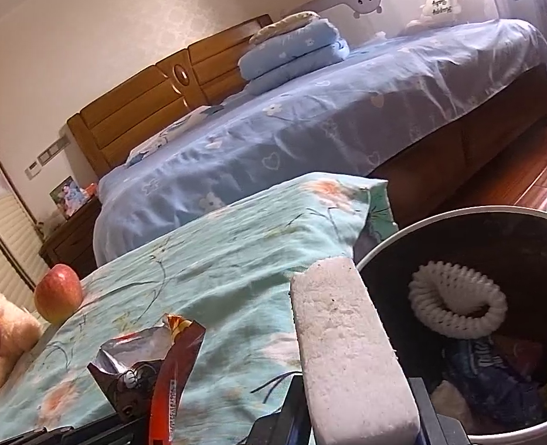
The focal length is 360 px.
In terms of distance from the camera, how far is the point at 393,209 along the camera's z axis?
2.991 feet

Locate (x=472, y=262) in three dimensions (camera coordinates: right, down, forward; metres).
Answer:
(0.168, 0.030, 0.272)

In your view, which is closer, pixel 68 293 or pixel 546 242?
pixel 546 242

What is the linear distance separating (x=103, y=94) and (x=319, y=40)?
1.646 meters

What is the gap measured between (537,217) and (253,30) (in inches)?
118.88

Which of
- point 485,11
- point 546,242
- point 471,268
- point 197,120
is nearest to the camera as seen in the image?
point 546,242

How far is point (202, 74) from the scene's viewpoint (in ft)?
8.581

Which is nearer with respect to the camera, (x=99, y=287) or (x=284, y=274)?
(x=284, y=274)

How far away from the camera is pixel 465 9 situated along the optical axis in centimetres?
140.9

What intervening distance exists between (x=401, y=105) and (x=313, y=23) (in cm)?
110.4

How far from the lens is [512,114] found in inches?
43.14

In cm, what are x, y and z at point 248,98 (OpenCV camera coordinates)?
(-16.2, -68.8, 192.8)

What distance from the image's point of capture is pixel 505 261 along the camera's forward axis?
0.257m

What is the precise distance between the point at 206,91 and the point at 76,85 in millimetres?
1021

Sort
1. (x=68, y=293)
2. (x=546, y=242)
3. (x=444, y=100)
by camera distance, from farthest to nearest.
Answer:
(x=444, y=100) → (x=68, y=293) → (x=546, y=242)

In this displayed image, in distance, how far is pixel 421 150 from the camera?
90.4 centimetres

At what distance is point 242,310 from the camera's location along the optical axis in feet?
0.866

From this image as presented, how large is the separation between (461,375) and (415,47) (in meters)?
1.000

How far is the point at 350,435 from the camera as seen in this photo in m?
0.074

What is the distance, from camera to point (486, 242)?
0.263 meters

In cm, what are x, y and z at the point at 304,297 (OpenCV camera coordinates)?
(1.1, 2.6, 12.3)

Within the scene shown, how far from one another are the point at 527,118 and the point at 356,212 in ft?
4.140
